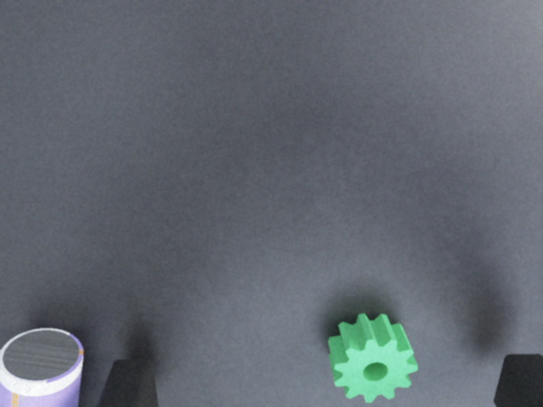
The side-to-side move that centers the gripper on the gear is 1.0 centimetres right.
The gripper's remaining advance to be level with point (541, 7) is 0.6 centimetres.
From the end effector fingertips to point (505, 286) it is 6.0 centimetres.
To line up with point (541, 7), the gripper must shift right.
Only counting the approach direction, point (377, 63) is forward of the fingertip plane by 0.5 centimetres.
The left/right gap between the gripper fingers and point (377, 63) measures 0.8 centimetres right.
